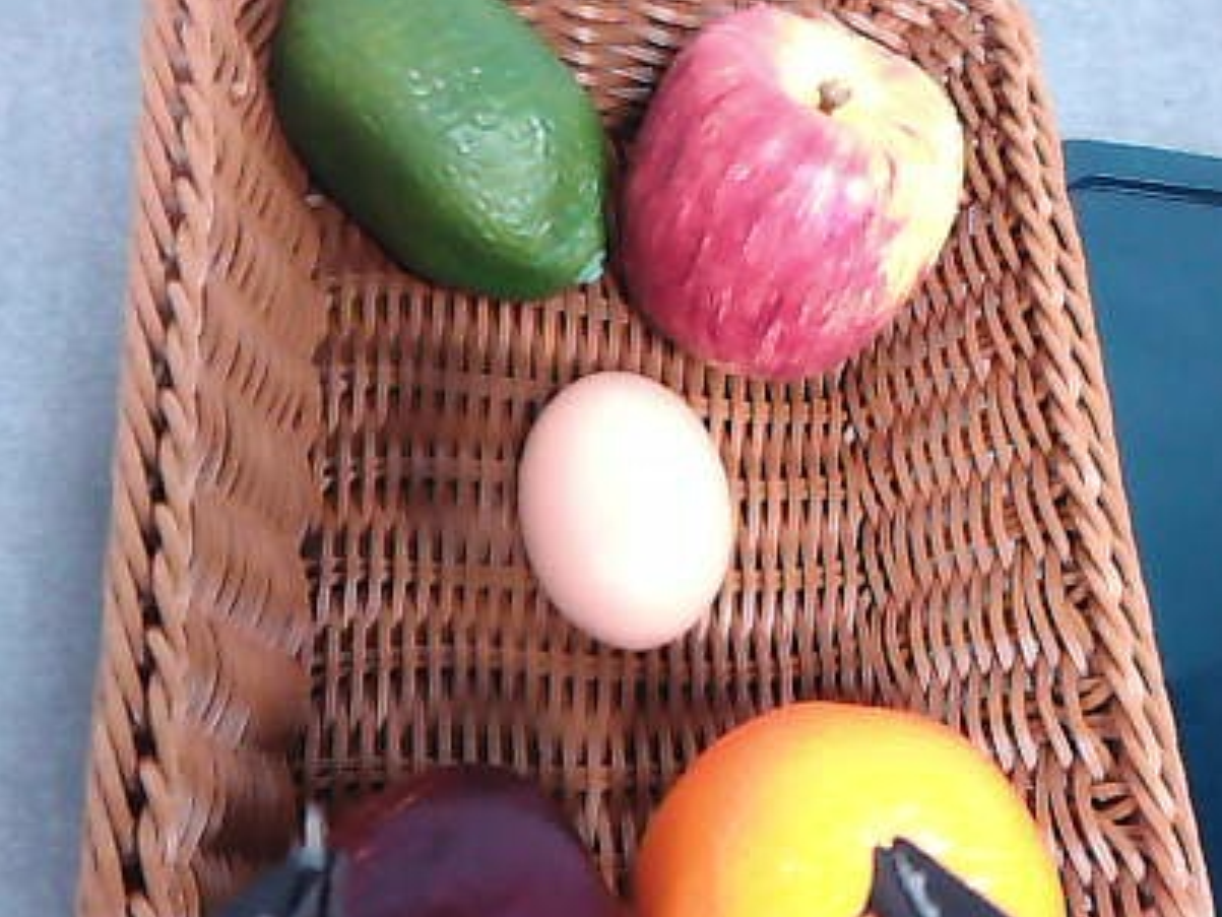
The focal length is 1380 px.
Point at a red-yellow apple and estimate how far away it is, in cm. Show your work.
Location: (784, 181)
Opposite edges: (705, 357), (864, 38)
Size in pixels = sqrt((864 - 705)^2 + (357 - 38)^2) = 356 px
True size ≈ 7.6 cm
Depth = focal length * true size / size in pixels = 1380 * 7.6 / 356 = 29.5 cm
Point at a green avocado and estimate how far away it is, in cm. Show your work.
Location: (443, 111)
Opposite edges: (354, 221), (534, 32)
Size in pixels = sqrt((534 - 354)^2 + (221 - 32)^2) = 261 px
True size ≈ 5.7 cm
Depth = focal length * true size / size in pixels = 1380 * 5.7 / 261 = 30.1 cm
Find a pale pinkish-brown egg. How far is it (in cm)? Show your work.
Location: (626, 507)
Opposite edges: (627, 373), (627, 650)
Size in pixels = 650 - 373 = 277 px
True size ≈ 5.8 cm
Depth = focal length * true size / size in pixels = 1380 * 5.8 / 277 = 28.9 cm
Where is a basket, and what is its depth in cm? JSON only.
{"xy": [233, 495], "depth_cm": 25.5}
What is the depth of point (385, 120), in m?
0.281
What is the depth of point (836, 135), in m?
0.276
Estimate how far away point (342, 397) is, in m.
0.308
